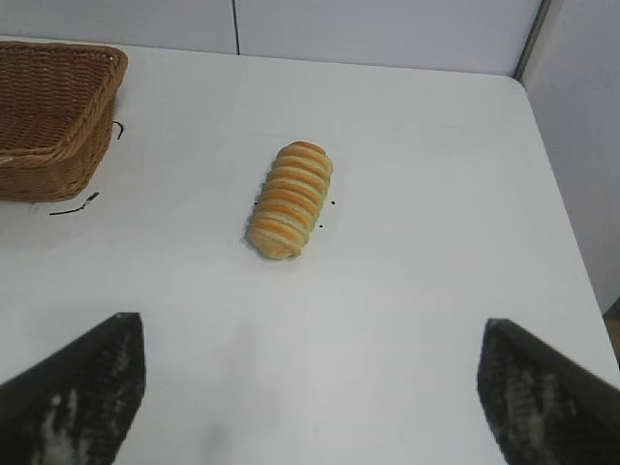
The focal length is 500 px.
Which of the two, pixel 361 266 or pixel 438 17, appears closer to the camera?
pixel 361 266

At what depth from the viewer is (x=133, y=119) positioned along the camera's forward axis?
603 millimetres

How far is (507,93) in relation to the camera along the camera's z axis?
2.114ft

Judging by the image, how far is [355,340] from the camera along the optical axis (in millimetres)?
387

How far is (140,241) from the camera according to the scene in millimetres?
461

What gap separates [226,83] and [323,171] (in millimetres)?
264

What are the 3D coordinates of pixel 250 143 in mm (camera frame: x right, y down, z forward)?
(-72, -89, 568)

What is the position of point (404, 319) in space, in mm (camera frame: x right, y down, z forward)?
(73, 78, 400)

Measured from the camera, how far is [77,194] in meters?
0.503

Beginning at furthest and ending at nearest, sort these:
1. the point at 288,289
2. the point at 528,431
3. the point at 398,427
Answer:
the point at 288,289, the point at 398,427, the point at 528,431

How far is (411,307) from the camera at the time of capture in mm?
408

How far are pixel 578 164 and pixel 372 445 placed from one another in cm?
52.6

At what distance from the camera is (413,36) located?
0.663m

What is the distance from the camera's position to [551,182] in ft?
1.708

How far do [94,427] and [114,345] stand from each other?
0.051 ft

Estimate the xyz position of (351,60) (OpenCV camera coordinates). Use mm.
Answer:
(53, -226, 699)

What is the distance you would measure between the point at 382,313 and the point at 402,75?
395 millimetres

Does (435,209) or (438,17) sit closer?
(435,209)

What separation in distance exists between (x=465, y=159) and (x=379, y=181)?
0.105 meters

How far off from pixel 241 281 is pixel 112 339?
0.326m

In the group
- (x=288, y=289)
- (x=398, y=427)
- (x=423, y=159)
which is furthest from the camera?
(x=423, y=159)

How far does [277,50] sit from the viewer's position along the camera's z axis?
706mm
